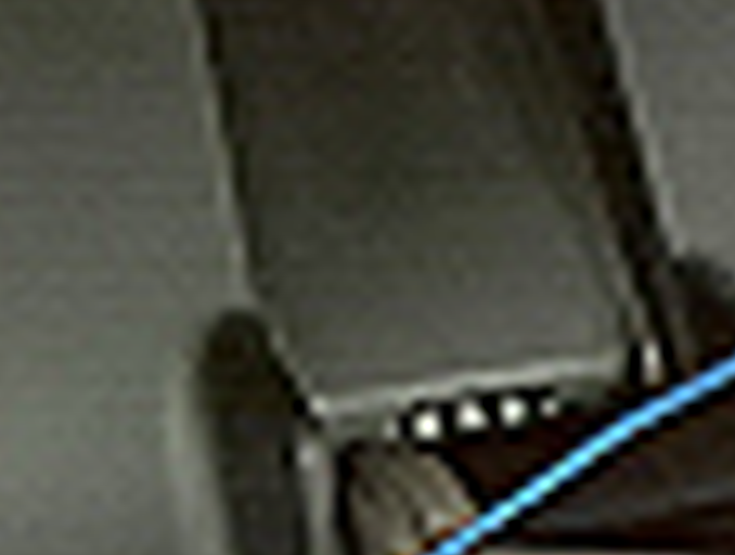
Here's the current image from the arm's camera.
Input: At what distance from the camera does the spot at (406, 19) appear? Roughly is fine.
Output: About 21 inches from the camera.
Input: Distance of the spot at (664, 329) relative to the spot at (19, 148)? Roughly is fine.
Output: I'd say 11 inches.
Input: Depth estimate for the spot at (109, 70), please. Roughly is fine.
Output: About 17 inches.
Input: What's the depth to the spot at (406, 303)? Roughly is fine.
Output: 19 inches from the camera.
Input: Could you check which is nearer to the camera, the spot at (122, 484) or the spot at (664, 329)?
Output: Should be the spot at (122, 484).
